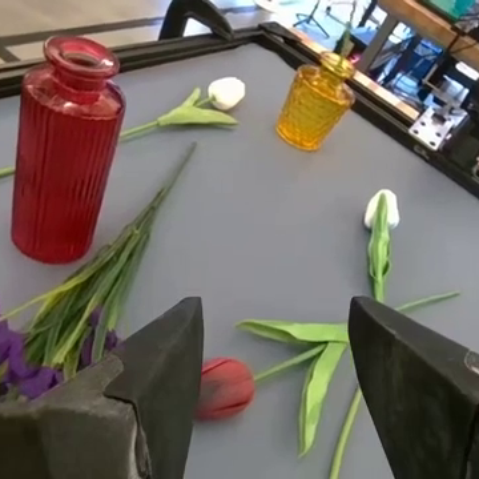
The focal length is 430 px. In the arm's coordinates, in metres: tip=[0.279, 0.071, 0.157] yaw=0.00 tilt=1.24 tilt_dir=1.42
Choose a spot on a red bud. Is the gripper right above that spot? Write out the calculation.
Red bud: at (228, 386)
Spot straight below the gripper: below the image
Gap right in the image ≈ 0.041 m
Gap up in the image ≈ 0.061 m
Image right, in the arm's axes = (cos(yaw), sin(yaw)) = (cos(0.00), sin(0.00)) = (1.000, 0.000)
Image up, in the arm's axes = (-sin(yaw), cos(yaw)) = (0.000, 1.000)
Move = gap right × image right + gap up × image up = 0.041 × (1.000, 0.000) + 0.061 × (0.000, 1.000) = (0.041, 0.061) m
Goal = tip + move = (0.279, 0.071) + (0.041, 0.061) = (0.320, 0.132) m
Length of the move = √(0.041² + 0.061²) = 0.073 m
Lined up (within 0.02 m)? 0.073 ≥ 0.02, so no
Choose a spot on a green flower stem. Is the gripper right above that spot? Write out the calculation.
Green flower stem: at (314, 351)
Spot straight below the gripper: below the image
Gap right in the image ≈ 0.111 m
Gap up in the image ≈ 0.111 m
Image right, in the arm's axes = (cos(yaw), sin(yaw)) = (cos(0.00), sin(0.00)) = (1.000, 0.000)
Image up, in the arm's axes = (-sin(yaw), cos(yaw)) = (0.000, 1.000)
Move = gap right × image right + gap up × image up = 0.111 × (1.000, 0.000) + 0.111 × (0.000, 1.000) = (0.111, 0.111) m
Goal = tip + move = (0.279, 0.071) + (0.111, 0.111) = (0.390, 0.182) m
Length of the move = √(0.111² + 0.111²) = 0.157 m
Lined up (within 0.02 m)? 0.157 ≥ 0.02, so no
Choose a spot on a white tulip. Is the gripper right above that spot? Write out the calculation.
White tulip: at (225, 88)
Spot straight below the gripper: below the image
Gap right in the image ≈ 0.018 m
Gap up in the image ≈ 0.413 m
Image right, in the arm's axes = (cos(yaw), sin(yaw)) = (cos(0.00), sin(0.00)) = (1.000, 0.000)
Image up, in the arm's axes = (-sin(yaw), cos(yaw)) = (0.000, 1.000)
Move = gap right × image right + gap up × image up = 0.018 × (1.000, 0.000) + 0.413 × (0.000, 1.000) = (0.018, 0.413) m
Goal = tip + move = (0.279, 0.071) + (0.018, 0.413) = (0.297, 0.484) m
Length of the move = √(0.018² + 0.413²) = 0.413 m
Lined up (within 0.02 m)? 0.413 ≥ 0.02, so no
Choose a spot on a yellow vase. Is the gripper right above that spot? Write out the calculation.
Yellow vase: at (319, 99)
Spot straight below the gripper: below the image
Gap right in the image ≈ 0.114 m
Gap up in the image ≈ 0.391 m
Image right, in the arm's axes = (cos(yaw), sin(yaw)) = (cos(0.00), sin(0.00)) = (1.000, 0.000)
Image up, in the arm's axes = (-sin(yaw), cos(yaw)) = (0.000, 1.000)
Move = gap right × image right + gap up × image up = 0.114 × (1.000, 0.000) + 0.391 × (0.000, 1.000) = (0.114, 0.391) m
Goal = tip + move = (0.279, 0.071) + (0.114, 0.391) = (0.393, 0.462) m
Length of the move = √(0.114² + 0.391²) = 0.407 m
Lined up (within 0.02 m)? 0.407 ≥ 0.02, so no
